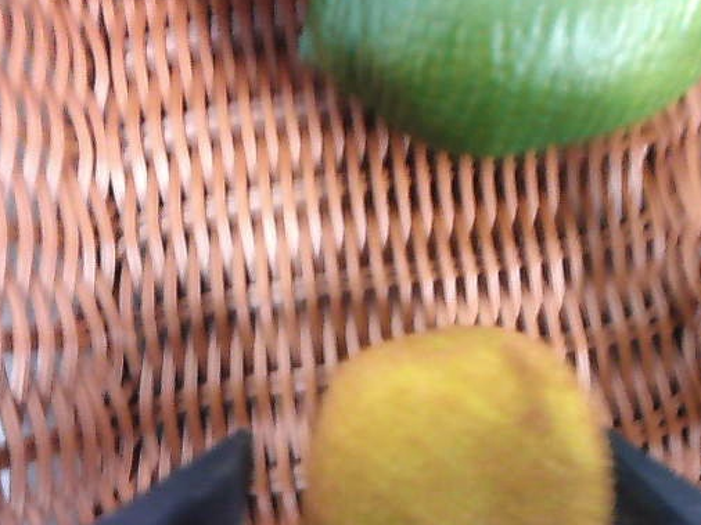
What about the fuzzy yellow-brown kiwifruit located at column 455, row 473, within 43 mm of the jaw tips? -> Yes.
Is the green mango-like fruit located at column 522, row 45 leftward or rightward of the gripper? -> right
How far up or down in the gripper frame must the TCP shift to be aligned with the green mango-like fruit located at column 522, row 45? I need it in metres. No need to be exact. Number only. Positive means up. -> 0.07
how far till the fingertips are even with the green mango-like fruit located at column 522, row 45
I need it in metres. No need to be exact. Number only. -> 0.01
